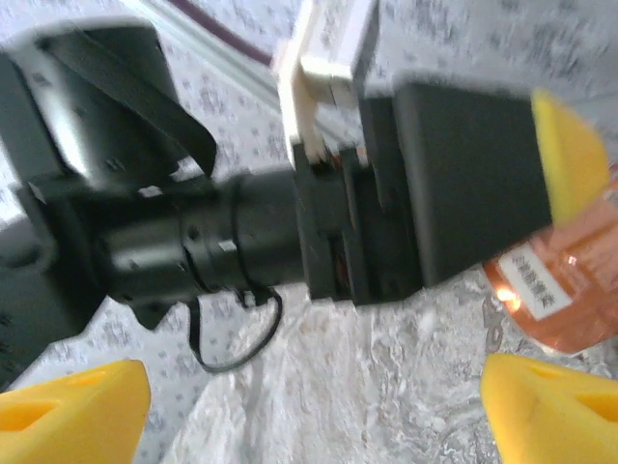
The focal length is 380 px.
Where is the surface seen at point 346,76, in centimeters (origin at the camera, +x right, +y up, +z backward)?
(1.5, 6.4, -15.5)

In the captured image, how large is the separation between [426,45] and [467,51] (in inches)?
1.48

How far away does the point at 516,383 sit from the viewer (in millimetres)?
79

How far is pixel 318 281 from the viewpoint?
127 mm

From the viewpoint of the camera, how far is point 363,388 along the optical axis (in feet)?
0.94

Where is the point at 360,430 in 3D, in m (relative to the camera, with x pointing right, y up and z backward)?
(0.036, -0.140, -0.266)

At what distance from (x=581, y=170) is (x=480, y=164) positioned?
0.03 m

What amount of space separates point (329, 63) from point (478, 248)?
0.326 feet

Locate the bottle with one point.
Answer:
(565, 295)

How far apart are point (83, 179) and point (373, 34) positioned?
0.14 meters

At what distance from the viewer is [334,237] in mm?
128

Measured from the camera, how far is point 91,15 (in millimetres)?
541

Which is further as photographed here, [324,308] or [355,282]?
[324,308]

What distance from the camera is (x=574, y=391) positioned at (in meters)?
0.07

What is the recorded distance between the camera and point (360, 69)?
0.16 metres

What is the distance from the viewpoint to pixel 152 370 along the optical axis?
630 mm

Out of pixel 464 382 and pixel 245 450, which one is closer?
pixel 464 382

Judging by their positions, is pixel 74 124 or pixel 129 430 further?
pixel 74 124
